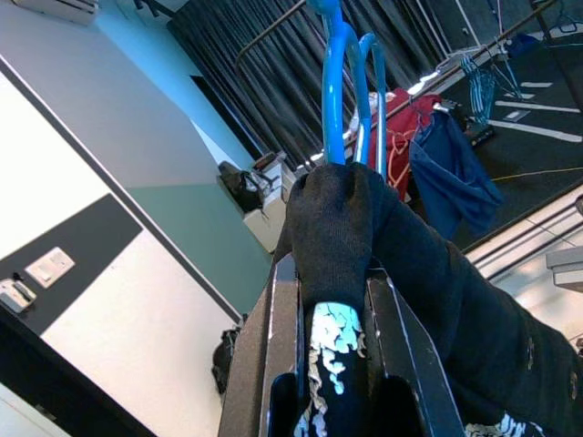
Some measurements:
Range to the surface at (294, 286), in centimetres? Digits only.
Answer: 8.2
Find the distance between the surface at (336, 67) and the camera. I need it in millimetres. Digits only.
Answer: 107
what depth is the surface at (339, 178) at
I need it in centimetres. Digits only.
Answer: 9.7
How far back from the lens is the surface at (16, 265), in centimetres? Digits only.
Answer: 98.7
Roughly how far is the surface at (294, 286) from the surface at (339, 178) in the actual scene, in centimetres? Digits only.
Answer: 3.2
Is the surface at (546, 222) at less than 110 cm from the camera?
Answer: no
